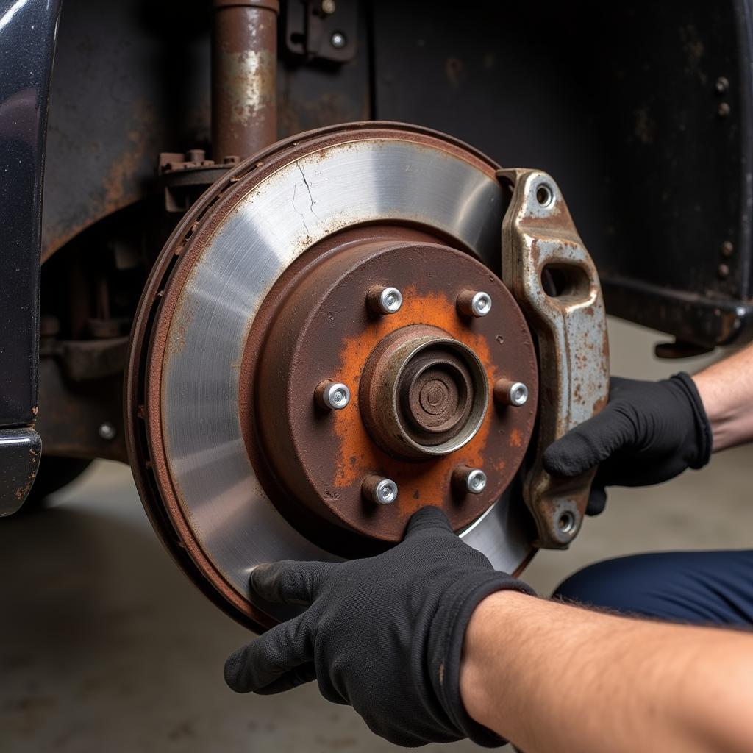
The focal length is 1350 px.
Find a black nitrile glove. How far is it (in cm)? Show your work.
Location: (379, 632)
Endpoints: (225, 663), (530, 591)
Span in pixels = sqrt((530 - 225)^2 + (663 - 591)^2) = 313 px
True span ≈ 16.0 cm
Distance = focal length * true span / span in pixels = 1350 * 16.0 / 313 = 69.0 cm
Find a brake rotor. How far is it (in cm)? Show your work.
Location: (315, 334)
Endpoints: (224, 608), (424, 130)
Span in pixels = sqrt((424 - 224)^2 + (608 - 130)^2) = 518 px
True span ≈ 28.8 cm
Distance = focal length * true span / span in pixels = 1350 * 28.8 / 518 = 75.1 cm
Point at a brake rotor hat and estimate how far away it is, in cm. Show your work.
Location: (384, 384)
Endpoints: (382, 538), (388, 231)
Span in pixels = sqrt((388 - 382)^2 + (538 - 231)^2) = 307 px
True span ≈ 17.1 cm
Distance = focal length * true span / span in pixels = 1350 * 17.1 / 307 = 75.2 cm
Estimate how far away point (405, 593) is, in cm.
68.6
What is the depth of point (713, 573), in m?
0.899
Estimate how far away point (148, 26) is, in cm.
88.3
